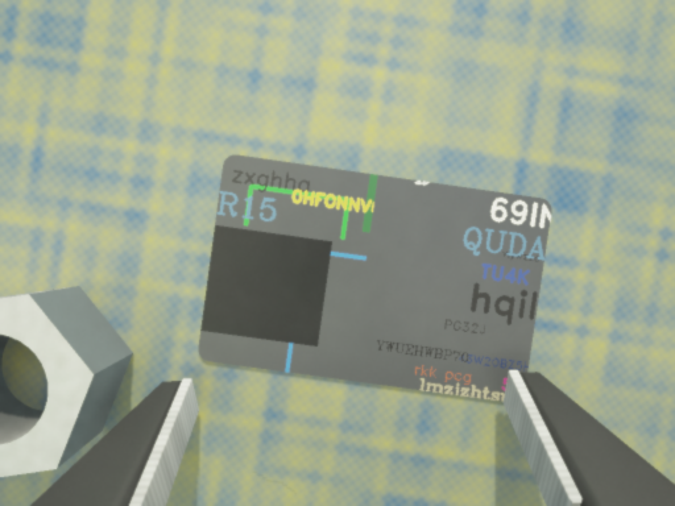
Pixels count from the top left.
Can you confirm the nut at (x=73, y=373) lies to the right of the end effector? No.
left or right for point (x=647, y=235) Right.
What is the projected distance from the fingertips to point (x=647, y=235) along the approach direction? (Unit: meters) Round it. About 0.02 meters.
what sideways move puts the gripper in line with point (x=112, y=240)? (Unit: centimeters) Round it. Left by 6 centimeters.
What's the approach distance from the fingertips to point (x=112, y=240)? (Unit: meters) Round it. About 0.02 meters.
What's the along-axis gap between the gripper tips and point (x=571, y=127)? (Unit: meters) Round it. About 0.03 meters.
